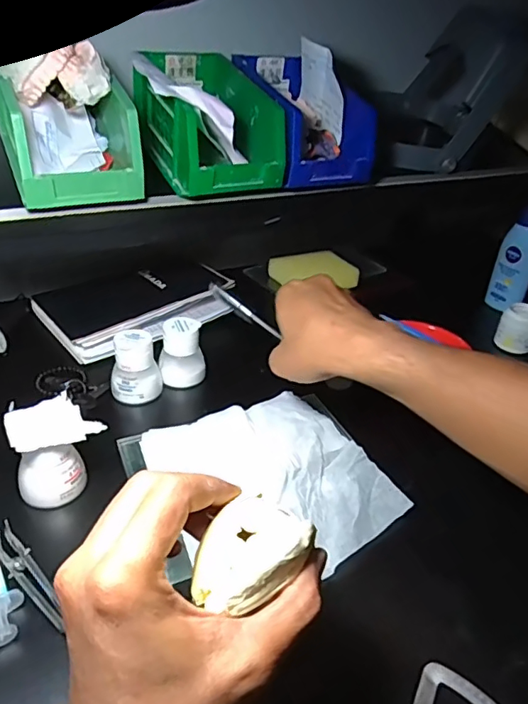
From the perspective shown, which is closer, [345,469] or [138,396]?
[345,469]

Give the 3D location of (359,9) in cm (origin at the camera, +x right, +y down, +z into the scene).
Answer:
(18.3, -65.8, 101.2)

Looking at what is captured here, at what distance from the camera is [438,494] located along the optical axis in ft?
1.353

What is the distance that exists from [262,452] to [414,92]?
0.586 meters

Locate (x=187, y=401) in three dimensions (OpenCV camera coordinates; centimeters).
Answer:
(-8.4, 5.4, 57.5)

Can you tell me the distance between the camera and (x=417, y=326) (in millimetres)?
573

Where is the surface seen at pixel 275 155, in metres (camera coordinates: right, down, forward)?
(0.011, -0.190, 0.507)

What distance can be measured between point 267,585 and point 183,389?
34.1cm

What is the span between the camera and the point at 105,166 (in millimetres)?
510

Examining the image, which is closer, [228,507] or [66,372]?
[228,507]

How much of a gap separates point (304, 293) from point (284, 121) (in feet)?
0.600

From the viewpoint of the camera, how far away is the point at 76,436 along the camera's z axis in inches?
15.36

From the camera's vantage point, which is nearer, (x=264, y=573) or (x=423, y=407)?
(x=264, y=573)

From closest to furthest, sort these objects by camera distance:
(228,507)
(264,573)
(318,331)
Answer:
1. (264,573)
2. (228,507)
3. (318,331)

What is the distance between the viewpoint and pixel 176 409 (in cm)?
57.0

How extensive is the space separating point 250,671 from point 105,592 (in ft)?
0.223

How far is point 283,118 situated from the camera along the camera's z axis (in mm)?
493

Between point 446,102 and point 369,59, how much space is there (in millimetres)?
412

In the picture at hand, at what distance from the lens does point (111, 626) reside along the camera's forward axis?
0.202 m

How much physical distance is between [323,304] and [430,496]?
6.84 inches

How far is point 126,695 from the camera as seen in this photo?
20.1 centimetres

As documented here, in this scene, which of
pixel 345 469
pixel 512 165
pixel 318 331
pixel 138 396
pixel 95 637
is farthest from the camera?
pixel 512 165

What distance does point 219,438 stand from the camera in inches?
18.39
